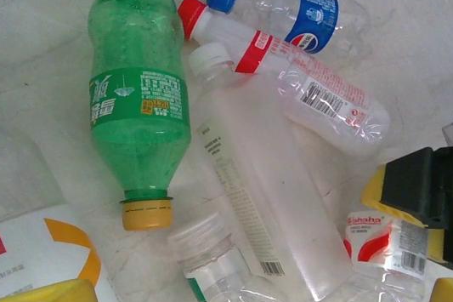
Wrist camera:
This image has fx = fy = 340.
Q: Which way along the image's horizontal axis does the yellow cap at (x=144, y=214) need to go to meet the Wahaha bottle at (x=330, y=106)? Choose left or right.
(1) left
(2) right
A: 2
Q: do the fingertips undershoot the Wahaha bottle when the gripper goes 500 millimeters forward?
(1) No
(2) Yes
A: 1
